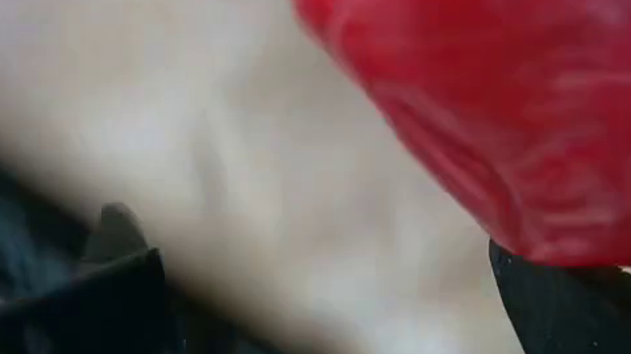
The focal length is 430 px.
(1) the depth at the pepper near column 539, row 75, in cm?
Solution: 9.6 cm
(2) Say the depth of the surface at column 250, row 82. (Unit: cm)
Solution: 13.8 cm
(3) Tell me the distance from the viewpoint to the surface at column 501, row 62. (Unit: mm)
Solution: 98 mm
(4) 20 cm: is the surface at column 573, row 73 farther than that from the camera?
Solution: nope
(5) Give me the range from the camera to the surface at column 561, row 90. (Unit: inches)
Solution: 3.8 in
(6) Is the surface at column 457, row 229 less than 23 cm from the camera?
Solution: yep
